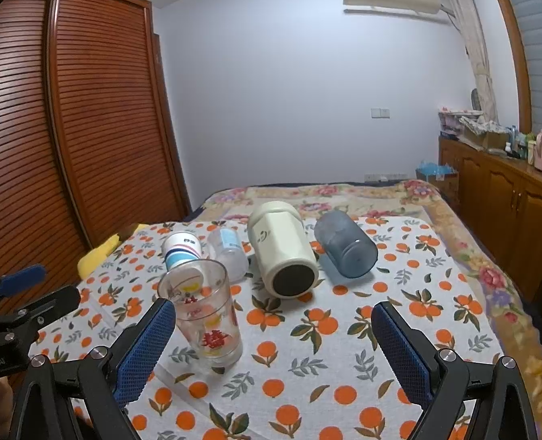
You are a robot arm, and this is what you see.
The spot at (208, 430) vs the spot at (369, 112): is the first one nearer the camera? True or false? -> true
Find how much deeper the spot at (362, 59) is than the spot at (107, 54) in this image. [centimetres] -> 92.5
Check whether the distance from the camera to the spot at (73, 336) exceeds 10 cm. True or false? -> true
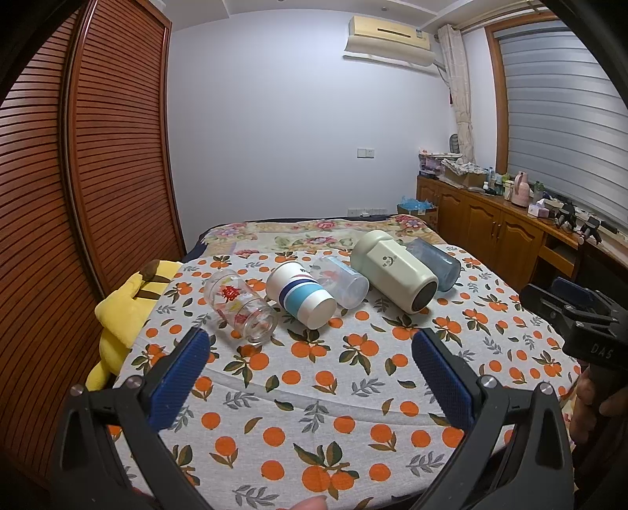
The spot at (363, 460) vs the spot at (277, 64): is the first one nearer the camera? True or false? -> true
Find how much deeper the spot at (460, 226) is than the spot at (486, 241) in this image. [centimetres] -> 27.5
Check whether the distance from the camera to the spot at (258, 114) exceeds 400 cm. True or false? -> false
